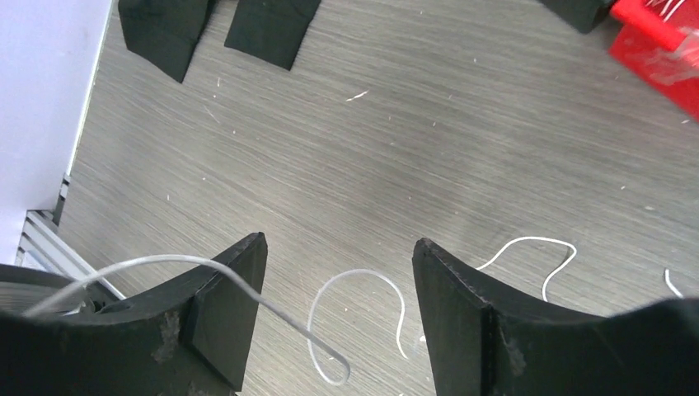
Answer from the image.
**Question:** How far is the red bin near (656, 43) laterally from where the fingertips are? (Unit: meters)
**Answer:** 0.178 m to the right.

**Question:** Forward distance along the approach axis, fingertips to the red bin near (656, 43)? (Unit: meters)
**Answer:** Roughly 0.113 m.

